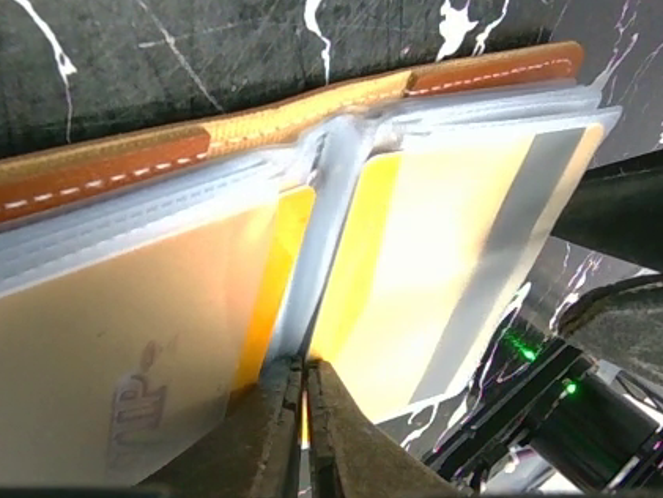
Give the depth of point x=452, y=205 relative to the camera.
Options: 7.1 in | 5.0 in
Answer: 5.0 in
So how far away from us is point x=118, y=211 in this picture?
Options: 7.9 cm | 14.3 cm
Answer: 7.9 cm
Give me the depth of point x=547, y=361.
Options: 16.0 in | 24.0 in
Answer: 16.0 in
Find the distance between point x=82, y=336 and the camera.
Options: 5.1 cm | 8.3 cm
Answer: 8.3 cm
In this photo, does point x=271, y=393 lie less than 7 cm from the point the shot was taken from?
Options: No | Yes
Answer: No
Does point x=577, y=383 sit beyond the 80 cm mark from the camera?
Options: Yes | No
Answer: No
